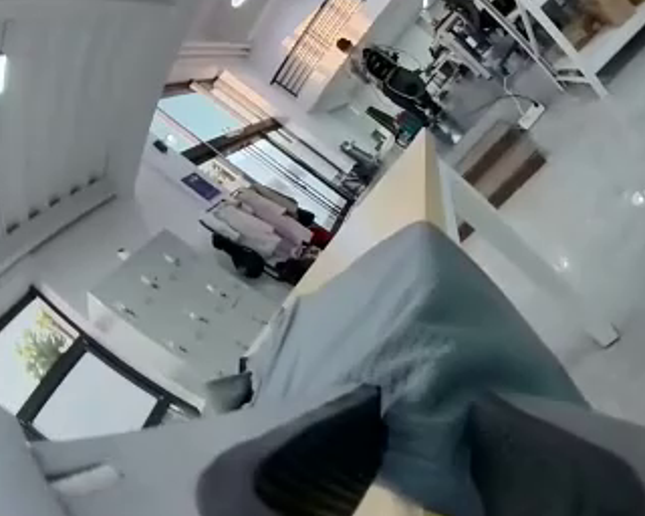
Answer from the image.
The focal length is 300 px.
<question>Quick sanity check: the spot at pixel 220,134 more than 1000 centimetres out from the camera? Answer in JSON.</question>
<answer>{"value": false}</answer>
<question>Quick sanity check: the spot at pixel 523,107 more than 300 centimetres out from the camera? Answer in JSON.</question>
<answer>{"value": false}</answer>
<question>Quick sanity check: the spot at pixel 508,194 more than 400 centimetres out from the camera? Answer in JSON.</question>
<answer>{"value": false}</answer>
<question>Quick sanity check: the spot at pixel 236,200 more than 800 centimetres out from the camera? Answer in JSON.</question>
<answer>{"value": false}</answer>
<question>Quick sanity check: the spot at pixel 589,337 more than 50 centimetres out from the camera? Answer in JSON.</question>
<answer>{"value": true}</answer>
<question>Quick sanity check: the spot at pixel 226,369 more than 500 centimetres out from the camera? Answer in JSON.</question>
<answer>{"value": false}</answer>
<question>how far the spot at pixel 220,134 from the spot at pixel 589,337
I need it in centimeters. Round it. Answer in JSON.</question>
<answer>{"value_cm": 609}</answer>
<question>For the log: distance between the spot at pixel 523,107 and the spot at pixel 492,27 in centimeters? Round it. Answer in JSON.</question>
<answer>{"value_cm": 78}</answer>
